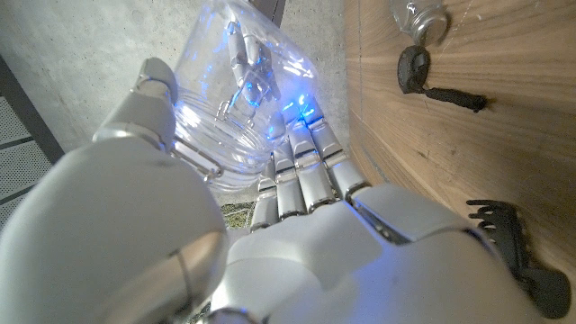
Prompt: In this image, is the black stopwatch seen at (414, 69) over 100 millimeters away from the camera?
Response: Yes

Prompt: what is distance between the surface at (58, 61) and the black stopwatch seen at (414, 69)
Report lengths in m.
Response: About 1.227 meters, straight-line.

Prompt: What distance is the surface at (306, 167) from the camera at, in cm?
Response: About 11.1 centimeters.

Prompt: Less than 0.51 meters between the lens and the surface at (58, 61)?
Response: No

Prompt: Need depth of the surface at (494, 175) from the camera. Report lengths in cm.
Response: It's roughly 19.3 centimeters from the lens.

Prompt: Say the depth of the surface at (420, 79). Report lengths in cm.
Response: About 28.5 centimeters from the camera.

